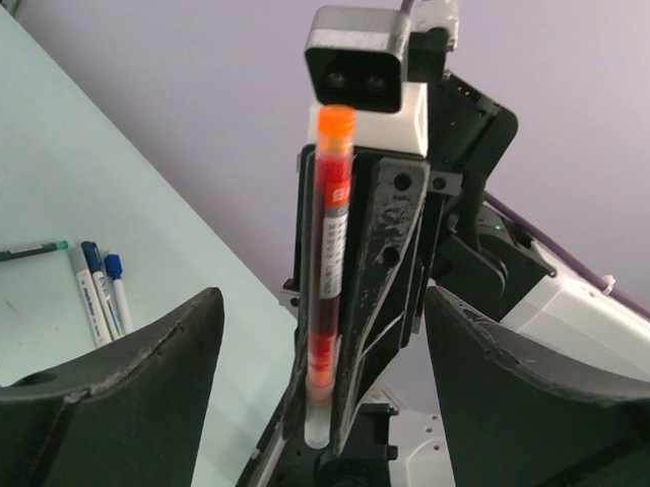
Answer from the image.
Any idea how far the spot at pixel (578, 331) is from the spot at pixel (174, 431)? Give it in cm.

28.2 cm

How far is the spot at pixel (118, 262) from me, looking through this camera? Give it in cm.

49.1 cm

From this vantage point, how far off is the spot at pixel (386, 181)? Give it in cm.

19.1 cm

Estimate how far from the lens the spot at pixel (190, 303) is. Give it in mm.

125 mm

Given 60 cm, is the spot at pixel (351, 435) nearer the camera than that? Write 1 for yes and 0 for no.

1

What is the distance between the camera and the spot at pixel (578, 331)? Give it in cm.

29.3 cm

